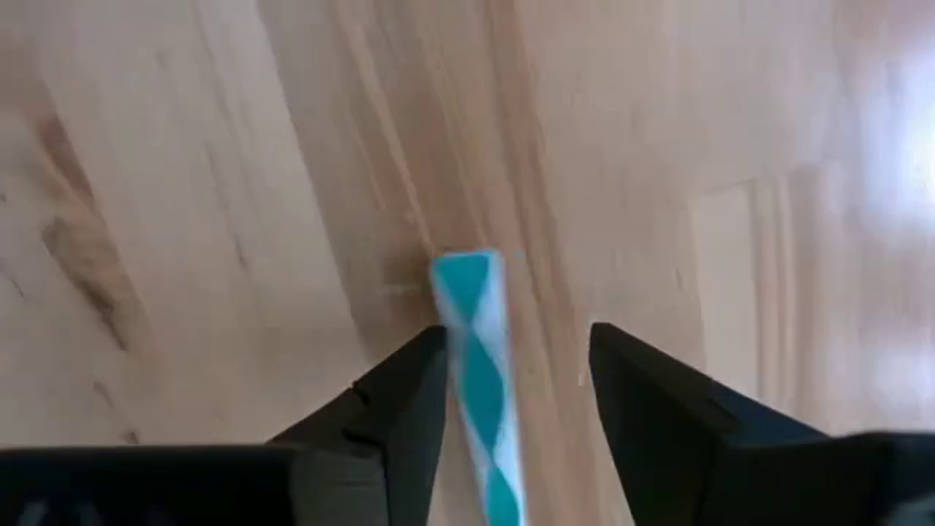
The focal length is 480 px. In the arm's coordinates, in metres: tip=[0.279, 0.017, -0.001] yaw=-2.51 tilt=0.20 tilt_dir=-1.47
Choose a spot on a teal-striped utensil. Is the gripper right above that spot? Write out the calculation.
Teal-striped utensil: at (471, 314)
Going straight down, the gripper lands at: (512, 326)
Error right in the picture ≈ -0.011 m
Error up in the picture ≈ 0.008 m
Picture right, in the arm's axes = (cos(yaw), sin(yaw)) = (cos(-2.51), sin(-2.51)) = (-0.807, -0.590)
Picture up, in the arm's axes = (-sin(yaw), cos(yaw)) = (0.590, -0.807)
Move = error right × picture right + error up × picture up = -0.011 × (-0.807, -0.590) + 0.008 × (0.590, -0.807) = (0.014, 0.000) m
Goal = tip + move = (0.279, 0.017) + (0.014, 0.000) = (0.293, 0.017) m
Distance to move = √(0.014² + 0.000²) = 0.014 m
Lined up (within 0.02 m)? 0.014 < 0.02, so yes
